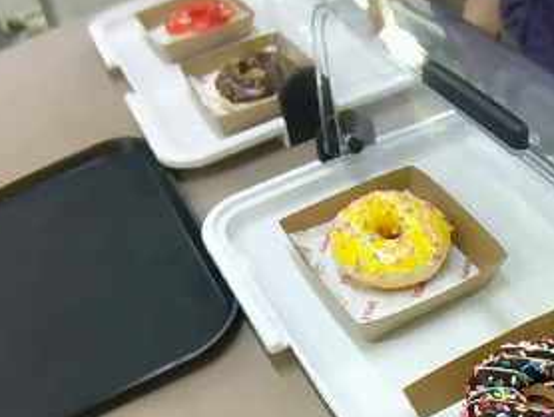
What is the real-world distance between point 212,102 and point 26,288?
0.282m

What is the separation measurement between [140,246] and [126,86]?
0.995 ft

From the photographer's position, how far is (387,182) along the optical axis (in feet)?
2.009

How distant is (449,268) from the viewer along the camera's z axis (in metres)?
0.542

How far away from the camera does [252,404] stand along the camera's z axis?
513mm

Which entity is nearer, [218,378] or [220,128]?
[218,378]

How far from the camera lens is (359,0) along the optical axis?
21.21 inches

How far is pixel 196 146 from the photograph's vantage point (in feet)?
2.476

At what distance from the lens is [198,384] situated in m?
0.537

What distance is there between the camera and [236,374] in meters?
0.537

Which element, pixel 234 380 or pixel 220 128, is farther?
pixel 220 128

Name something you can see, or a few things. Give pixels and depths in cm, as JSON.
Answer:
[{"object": "yellow donut", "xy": [411, 252], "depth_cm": 52.1}]

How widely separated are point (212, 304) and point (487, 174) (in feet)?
0.849

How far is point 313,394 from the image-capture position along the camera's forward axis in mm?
506

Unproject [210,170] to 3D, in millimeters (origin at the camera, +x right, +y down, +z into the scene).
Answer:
(-68, -39, 733)

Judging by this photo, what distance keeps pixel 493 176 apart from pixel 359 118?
13.3 centimetres

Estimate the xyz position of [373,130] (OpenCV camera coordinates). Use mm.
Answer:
(88, -73, 668)
